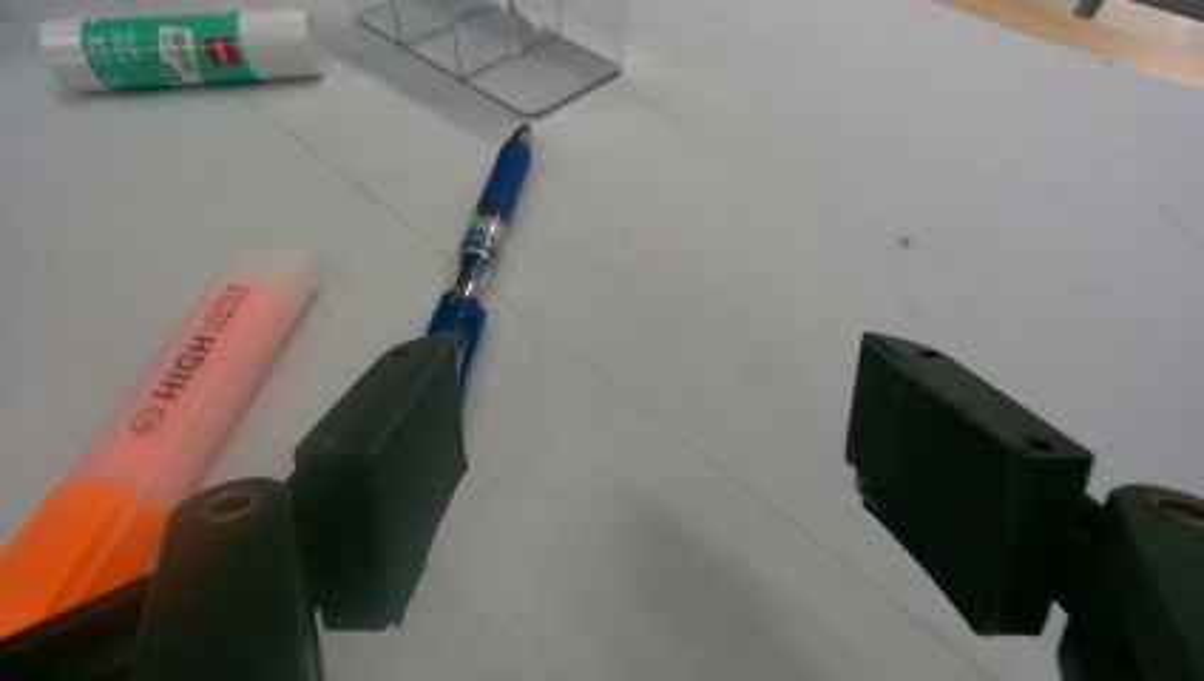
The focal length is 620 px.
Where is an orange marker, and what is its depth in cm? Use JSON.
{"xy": [80, 549], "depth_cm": 12.2}
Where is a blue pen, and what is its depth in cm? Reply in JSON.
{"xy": [458, 319], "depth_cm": 16.9}
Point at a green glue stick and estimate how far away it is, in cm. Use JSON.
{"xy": [132, 52], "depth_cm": 23.5}
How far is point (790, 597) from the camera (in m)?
0.136
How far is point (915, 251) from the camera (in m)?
0.207
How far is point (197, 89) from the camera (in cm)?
25.2
